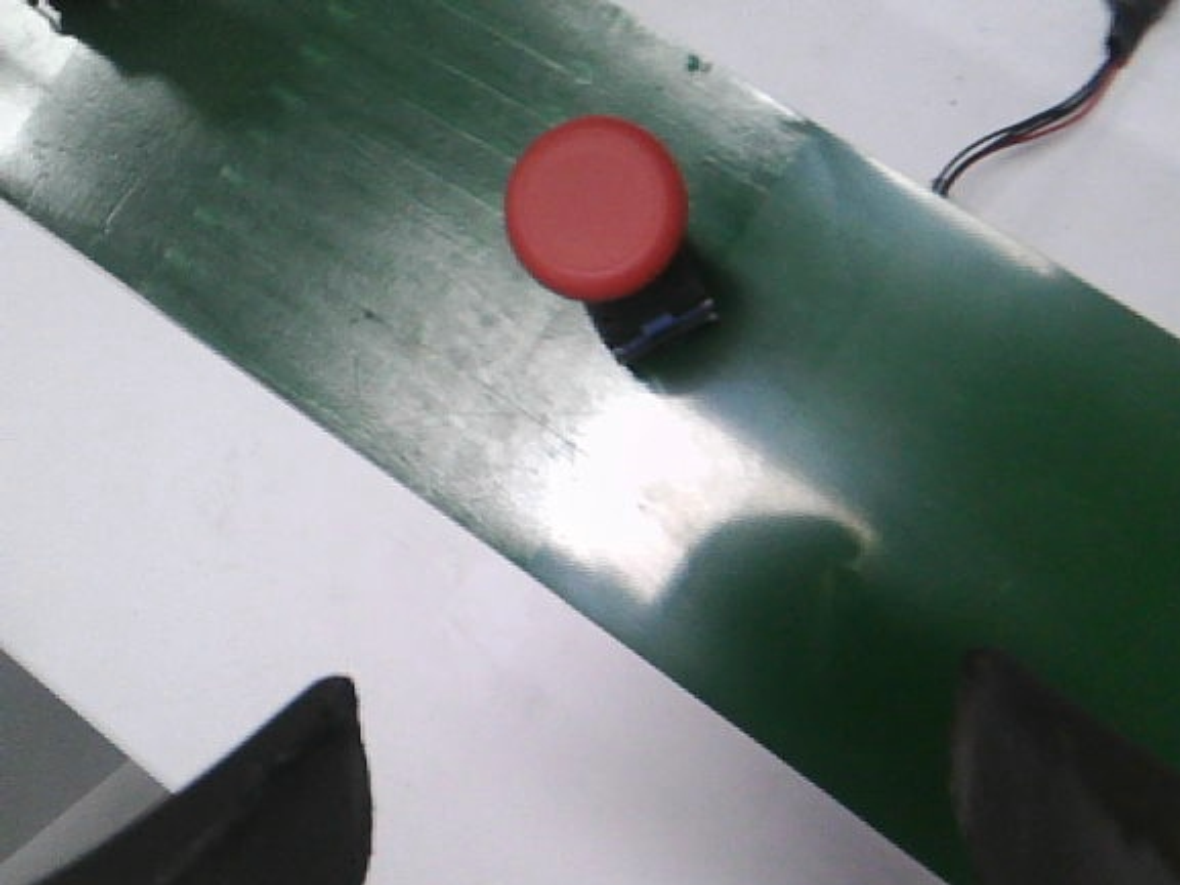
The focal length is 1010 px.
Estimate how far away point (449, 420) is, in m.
0.28
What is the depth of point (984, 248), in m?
0.26
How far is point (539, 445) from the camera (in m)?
0.28
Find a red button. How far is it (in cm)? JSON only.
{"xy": [599, 193], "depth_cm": 19.0}
